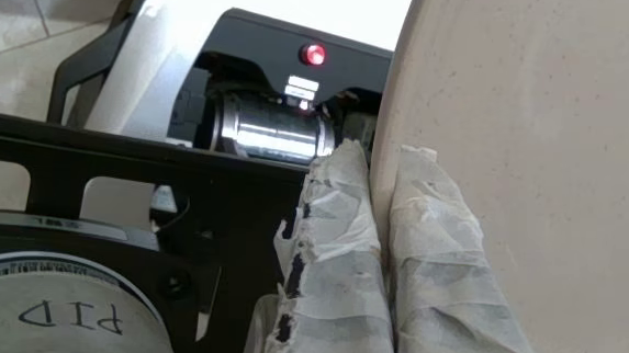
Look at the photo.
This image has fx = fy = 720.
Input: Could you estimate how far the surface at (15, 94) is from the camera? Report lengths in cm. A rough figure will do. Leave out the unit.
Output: 104
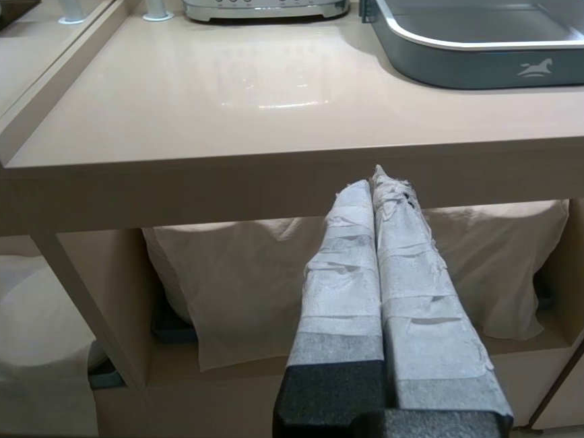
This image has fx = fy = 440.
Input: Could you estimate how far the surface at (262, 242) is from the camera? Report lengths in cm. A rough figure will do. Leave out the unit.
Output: 73
